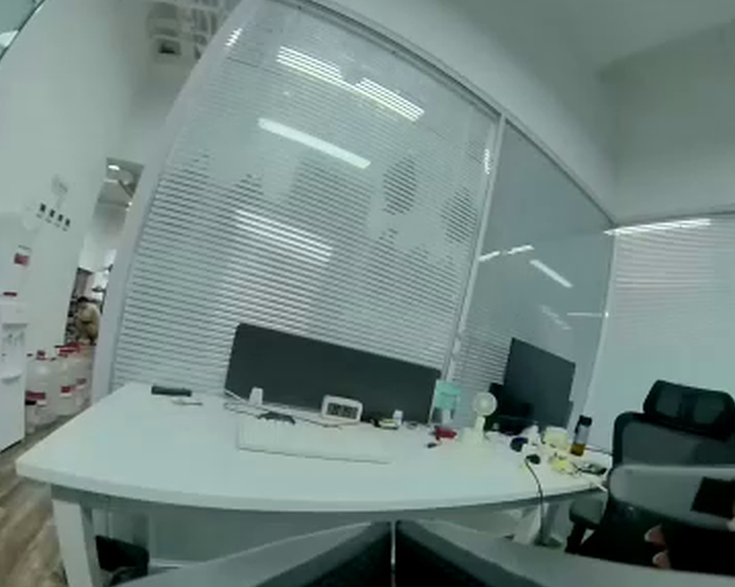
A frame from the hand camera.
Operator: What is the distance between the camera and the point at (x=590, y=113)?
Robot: 202.1 centimeters
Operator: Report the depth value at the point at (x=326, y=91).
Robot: 120.5 centimeters
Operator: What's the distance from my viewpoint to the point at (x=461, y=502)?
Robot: 53.4 centimeters
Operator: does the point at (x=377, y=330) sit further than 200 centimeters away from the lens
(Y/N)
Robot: N
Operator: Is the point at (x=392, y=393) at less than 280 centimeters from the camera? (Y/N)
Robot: Y
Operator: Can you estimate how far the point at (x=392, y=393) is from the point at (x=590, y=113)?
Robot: 261.4 centimeters
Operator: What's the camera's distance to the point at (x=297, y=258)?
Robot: 110.4 centimeters
